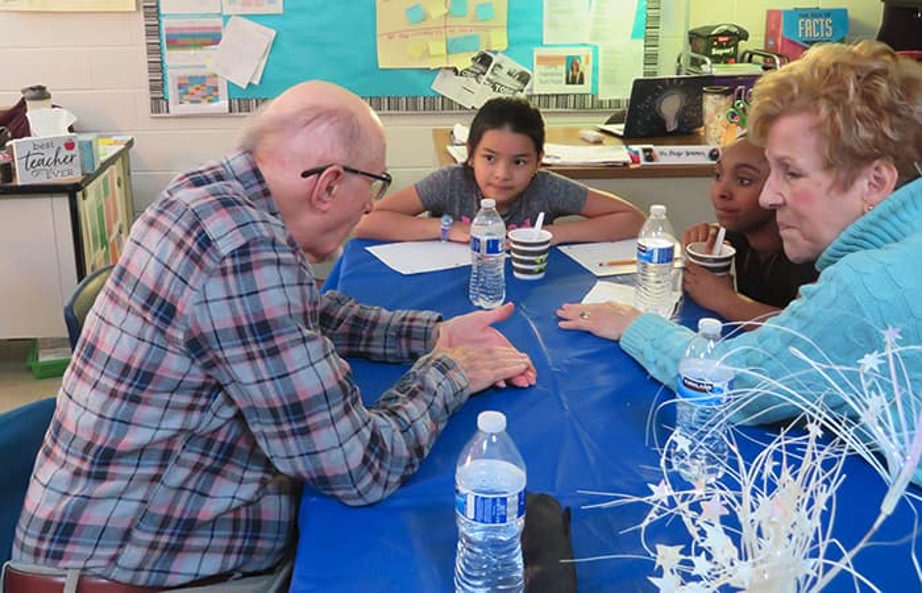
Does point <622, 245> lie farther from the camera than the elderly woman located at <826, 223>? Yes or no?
Yes
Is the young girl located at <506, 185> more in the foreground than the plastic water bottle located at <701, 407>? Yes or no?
No
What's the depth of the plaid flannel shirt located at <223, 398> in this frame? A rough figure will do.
About 176 centimeters
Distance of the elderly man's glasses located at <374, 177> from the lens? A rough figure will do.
About 190 centimeters
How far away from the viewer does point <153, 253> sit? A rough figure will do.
About 173 centimeters
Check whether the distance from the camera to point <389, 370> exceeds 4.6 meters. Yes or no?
No
